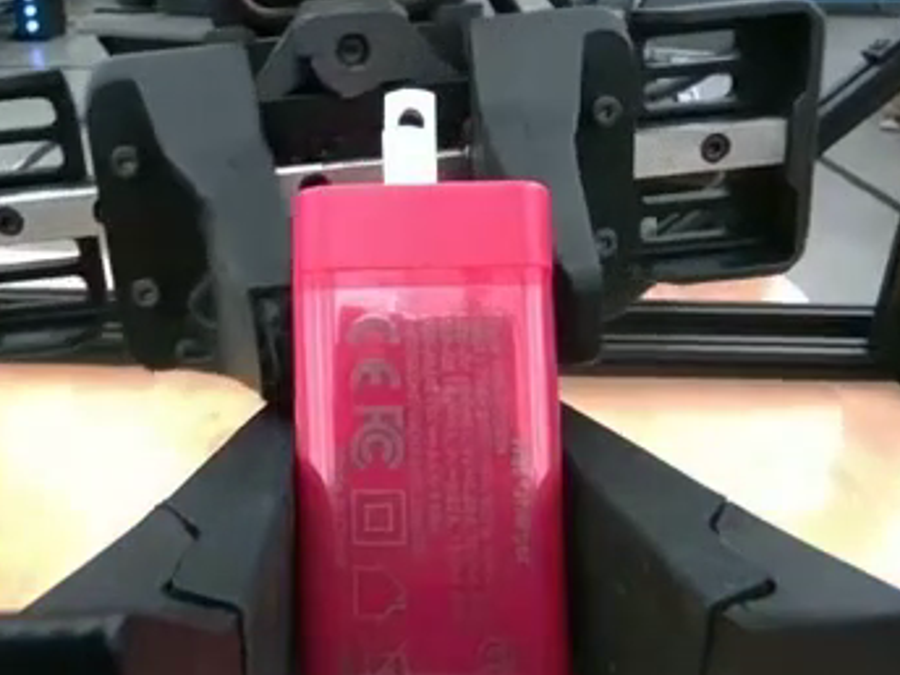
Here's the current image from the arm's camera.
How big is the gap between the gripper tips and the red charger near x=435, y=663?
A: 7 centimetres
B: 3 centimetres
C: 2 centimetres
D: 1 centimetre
B
